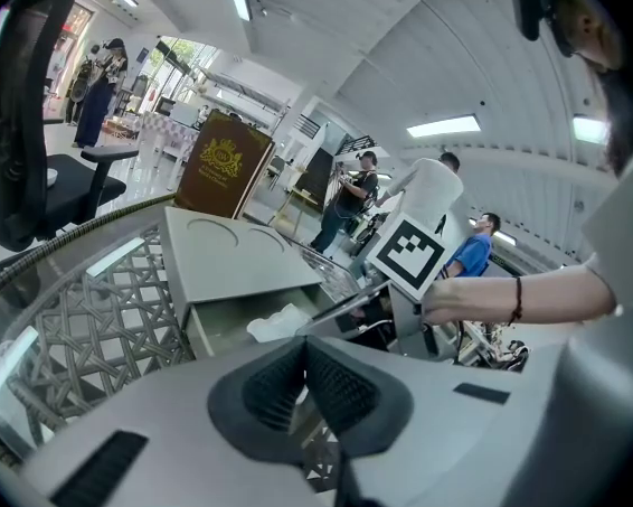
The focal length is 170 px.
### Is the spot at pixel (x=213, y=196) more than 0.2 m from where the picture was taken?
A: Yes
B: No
A

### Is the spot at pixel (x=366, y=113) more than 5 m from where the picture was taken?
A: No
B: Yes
A

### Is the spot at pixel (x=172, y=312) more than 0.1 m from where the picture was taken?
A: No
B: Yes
B

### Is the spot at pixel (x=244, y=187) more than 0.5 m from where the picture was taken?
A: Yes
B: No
B

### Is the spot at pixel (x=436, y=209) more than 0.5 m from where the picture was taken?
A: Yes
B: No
A

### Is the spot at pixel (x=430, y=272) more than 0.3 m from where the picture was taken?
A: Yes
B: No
B

